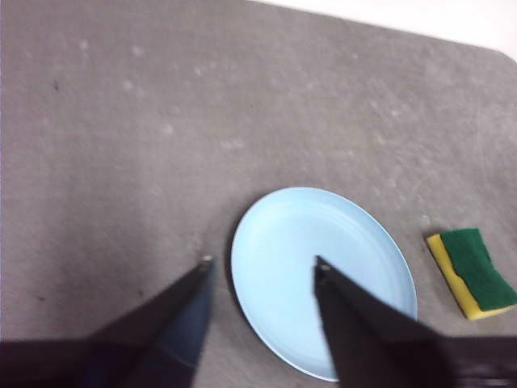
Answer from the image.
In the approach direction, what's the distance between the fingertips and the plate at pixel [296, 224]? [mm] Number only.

261

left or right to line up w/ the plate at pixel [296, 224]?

right

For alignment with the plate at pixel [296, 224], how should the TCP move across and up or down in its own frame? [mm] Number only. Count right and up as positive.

(36, -104)

